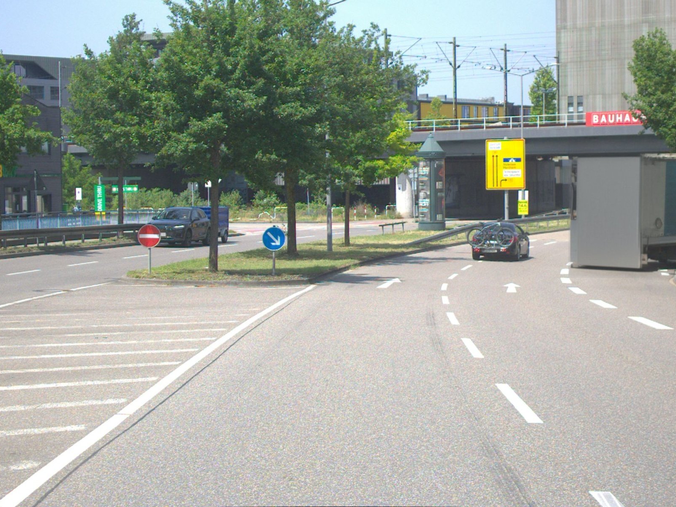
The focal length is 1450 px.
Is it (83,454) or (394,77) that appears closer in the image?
(83,454)

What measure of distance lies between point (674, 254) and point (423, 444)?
4311 cm

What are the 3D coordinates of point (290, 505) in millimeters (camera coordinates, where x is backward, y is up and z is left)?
(-7958, -1376, 264)

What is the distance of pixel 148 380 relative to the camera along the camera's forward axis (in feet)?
46.9

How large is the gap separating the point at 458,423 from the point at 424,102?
136 ft

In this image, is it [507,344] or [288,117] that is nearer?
[507,344]

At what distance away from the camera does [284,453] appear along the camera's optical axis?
978 centimetres

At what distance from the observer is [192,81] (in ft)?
116

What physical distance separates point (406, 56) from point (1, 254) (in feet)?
51.4

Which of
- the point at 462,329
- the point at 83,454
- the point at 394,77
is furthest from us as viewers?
the point at 394,77

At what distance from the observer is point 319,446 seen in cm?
1014

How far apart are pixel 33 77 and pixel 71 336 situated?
33877 mm

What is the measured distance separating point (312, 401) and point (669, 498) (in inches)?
196

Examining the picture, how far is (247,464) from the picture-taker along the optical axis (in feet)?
30.8

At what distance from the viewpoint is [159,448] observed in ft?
32.5

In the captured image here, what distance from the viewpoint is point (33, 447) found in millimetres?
9883

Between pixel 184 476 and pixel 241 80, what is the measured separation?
27398 mm

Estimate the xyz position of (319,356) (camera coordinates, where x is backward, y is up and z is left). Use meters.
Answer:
(-17.27, -1.22, 0.22)

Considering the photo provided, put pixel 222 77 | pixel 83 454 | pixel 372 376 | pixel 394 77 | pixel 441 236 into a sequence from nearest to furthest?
1. pixel 83 454
2. pixel 372 376
3. pixel 222 77
4. pixel 394 77
5. pixel 441 236

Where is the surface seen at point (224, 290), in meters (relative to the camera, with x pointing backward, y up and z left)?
(-32.16, -0.82, 2.52)

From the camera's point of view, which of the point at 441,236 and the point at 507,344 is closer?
the point at 507,344

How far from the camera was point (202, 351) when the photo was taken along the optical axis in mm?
17523

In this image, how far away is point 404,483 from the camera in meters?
8.76
